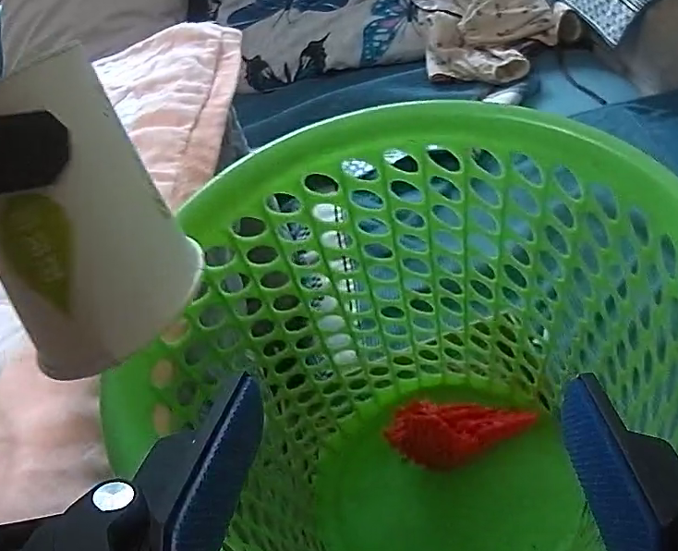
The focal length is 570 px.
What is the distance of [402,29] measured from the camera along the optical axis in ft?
3.213

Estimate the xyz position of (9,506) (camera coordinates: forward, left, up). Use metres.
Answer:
(0.207, 0.148, -0.103)

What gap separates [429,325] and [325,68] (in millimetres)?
770

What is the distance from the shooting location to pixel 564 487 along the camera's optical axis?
35.6 centimetres

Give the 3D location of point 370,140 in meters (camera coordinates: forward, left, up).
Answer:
(0.300, -0.017, 0.072)

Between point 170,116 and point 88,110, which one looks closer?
point 88,110

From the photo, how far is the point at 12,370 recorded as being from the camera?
0.265m

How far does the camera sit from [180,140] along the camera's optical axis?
0.372 meters

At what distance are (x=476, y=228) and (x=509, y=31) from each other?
0.715 meters

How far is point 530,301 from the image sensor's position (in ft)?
1.137

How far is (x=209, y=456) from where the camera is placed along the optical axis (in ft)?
0.307

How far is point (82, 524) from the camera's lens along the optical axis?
0.071m

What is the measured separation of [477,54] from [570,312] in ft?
2.285

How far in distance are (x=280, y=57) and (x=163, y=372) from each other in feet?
3.064

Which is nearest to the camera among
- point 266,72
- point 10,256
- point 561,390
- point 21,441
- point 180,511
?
point 180,511

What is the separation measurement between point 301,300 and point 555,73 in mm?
724

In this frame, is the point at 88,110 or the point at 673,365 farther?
the point at 673,365

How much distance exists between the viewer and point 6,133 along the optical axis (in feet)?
0.387

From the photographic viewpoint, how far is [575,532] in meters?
0.329

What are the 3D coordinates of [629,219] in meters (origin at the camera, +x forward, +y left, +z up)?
(0.254, -0.142, 0.026)

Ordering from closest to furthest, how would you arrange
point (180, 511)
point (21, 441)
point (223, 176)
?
1. point (180, 511)
2. point (21, 441)
3. point (223, 176)

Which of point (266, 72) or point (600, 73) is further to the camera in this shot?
point (266, 72)

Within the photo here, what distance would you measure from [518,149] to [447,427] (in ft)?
0.677
